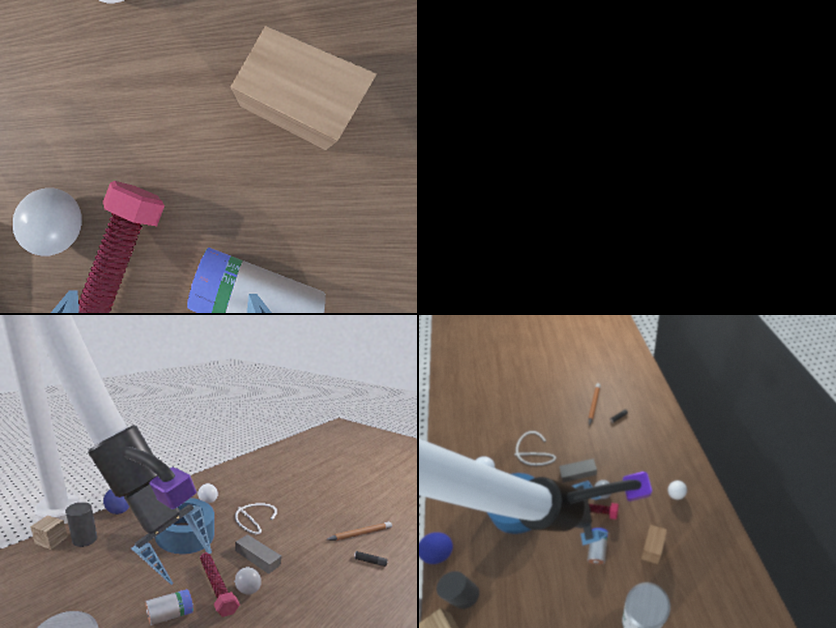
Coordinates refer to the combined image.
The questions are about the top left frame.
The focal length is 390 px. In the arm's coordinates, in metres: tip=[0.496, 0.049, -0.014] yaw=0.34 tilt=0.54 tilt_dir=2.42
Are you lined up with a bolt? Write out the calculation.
Bolt: at (111, 264)
Going straight down, the gripper lands at: (204, 260)
Offset right in the image: about -0.048 m
Offset up in the image: about -0.001 m
Image right, in the arm's axes = (cos(yaw), sin(yaw)) = (cos(0.34), sin(0.34)) = (0.943, 0.333)
Image up, in the arm's axes = (-sin(yaw), cos(yaw)) = (-0.333, 0.943)
Move = offset right * image right + offset up * image up = -0.048 * (0.943, 0.333) + (-0.001) * (-0.333, 0.943) = (-0.045, -0.017) m
Target = tip + move = (0.496, 0.049) + (-0.045, -0.017) = (0.451, 0.032) m
Distance to move = sqrt((-0.045)^2 + (-0.017)^2) = 0.048 m
Lined up (within 0.02 m)? 0.048 >= 0.02, so no
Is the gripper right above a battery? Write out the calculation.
Battery: at (232, 288)
Going straight down, the gripper lands at: (204, 260)
Offset right in the image: about 0.019 m
Offset up in the image: about -0.006 m
Image right, in the arm's axes = (cos(yaw), sin(yaw)) = (cos(0.34), sin(0.34)) = (0.943, 0.333)
Image up, in the arm's axes = (-sin(yaw), cos(yaw)) = (-0.333, 0.943)
Move = offset right * image right + offset up * image up = 0.019 * (0.943, 0.333) + (-0.006) * (-0.333, 0.943) = (0.020, 0.001) m
Target = tip + move = (0.496, 0.049) + (0.020, 0.001) = (0.516, 0.050) m
Distance to move = sqrt(0.020^2 + 0.001^2) = 0.02002 m
Lined up (within 0.02 m)? 0.02002 >= 0.02, so no
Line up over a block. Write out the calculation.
Block: at (300, 87)
Going straight down, the gripper lands at: (204, 260)
Offset right in the image: about 0.052 m
Offset up in the image: about 0.088 m
Image right, in the arm's axes = (cos(yaw), sin(yaw)) = (cos(0.34), sin(0.34)) = (0.943, 0.333)
Image up, in the arm's axes = (-sin(yaw), cos(yaw)) = (-0.333, 0.943)
Move = offset right * image right + offset up * image up = 0.052 * (0.943, 0.333) + 0.088 * (-0.333, 0.943) = (0.020, 0.100) m
Target = tip + move = (0.496, 0.049) + (0.020, 0.100) = (0.516, 0.149) m
Distance to move = sqrt(0.020^2 + 0.100^2) = 0.102 m
Lined up before the move (within 0.02 m)? 0.102 >= 0.02, so no
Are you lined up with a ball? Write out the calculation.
Ball: at (46, 222)
Going straight down, the gripper lands at: (204, 260)
Offset right in the image: about -0.082 m
Offset up in the image: about 0.021 m
Image right, in the arm's axes = (cos(yaw), sin(yaw)) = (cos(0.34), sin(0.34)) = (0.943, 0.333)
Image up, in the arm's axes = (-sin(yaw), cos(yaw)) = (-0.333, 0.943)
Move = offset right * image right + offset up * image up = -0.082 * (0.943, 0.333) + 0.021 * (-0.333, 0.943) = (-0.084, -0.008) m
Target = tip + move = (0.496, 0.049) + (-0.084, -0.008) = (0.412, 0.041) m
Distance to move = sqrt((-0.084)^2 + (-0.008)^2) = 0.084 m
Lined up (within 0.02 m)? 0.084 >= 0.02, so no
